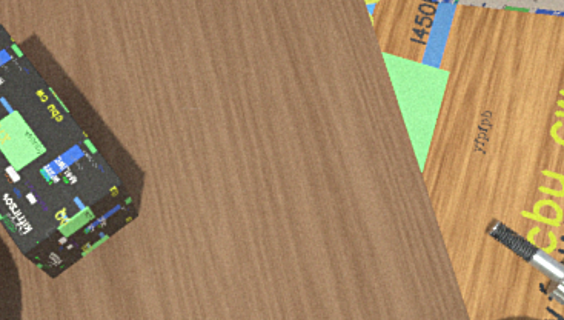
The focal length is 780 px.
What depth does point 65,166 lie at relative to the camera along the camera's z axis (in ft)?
1.380

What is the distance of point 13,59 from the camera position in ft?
1.441

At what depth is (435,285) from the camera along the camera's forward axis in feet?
1.602

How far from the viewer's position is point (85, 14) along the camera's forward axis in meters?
0.533

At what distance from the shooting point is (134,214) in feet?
1.579

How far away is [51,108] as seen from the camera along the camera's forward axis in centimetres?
43.1

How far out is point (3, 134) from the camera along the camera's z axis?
1.393 feet
